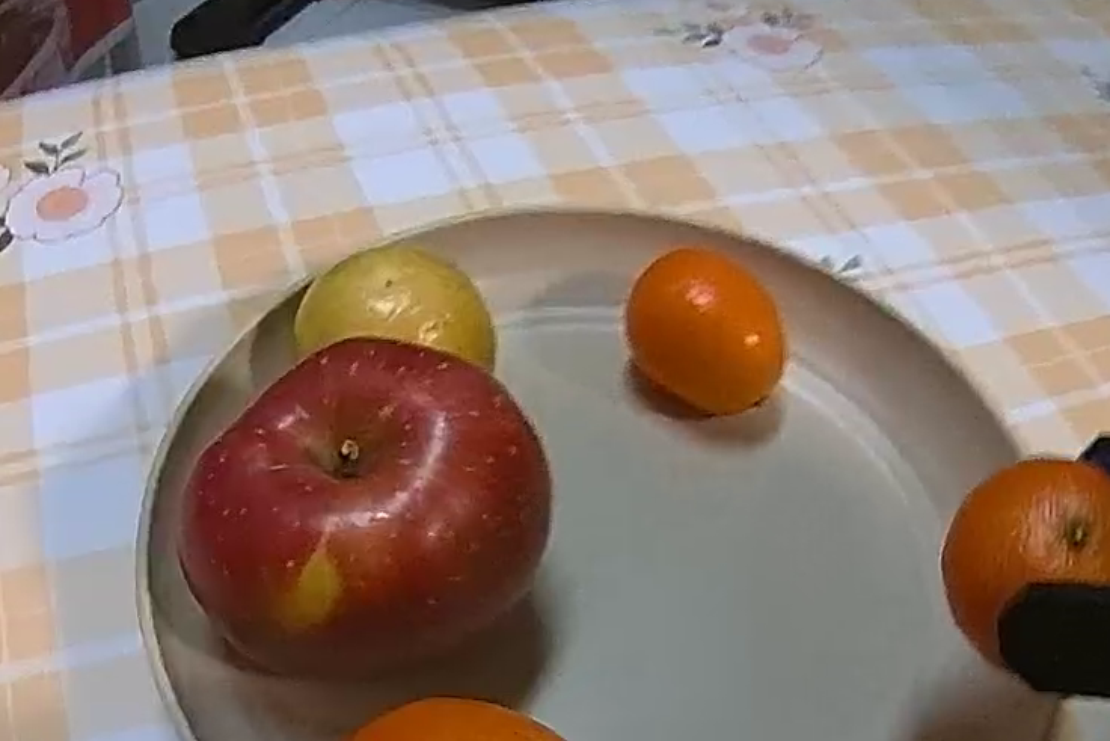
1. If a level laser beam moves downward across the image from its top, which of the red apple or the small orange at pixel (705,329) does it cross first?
The small orange
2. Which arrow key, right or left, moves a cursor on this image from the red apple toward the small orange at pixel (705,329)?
Right
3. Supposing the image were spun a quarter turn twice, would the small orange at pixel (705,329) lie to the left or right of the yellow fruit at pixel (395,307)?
Left
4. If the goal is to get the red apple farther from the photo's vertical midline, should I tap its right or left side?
Right
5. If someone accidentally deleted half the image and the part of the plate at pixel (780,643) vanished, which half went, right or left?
Right
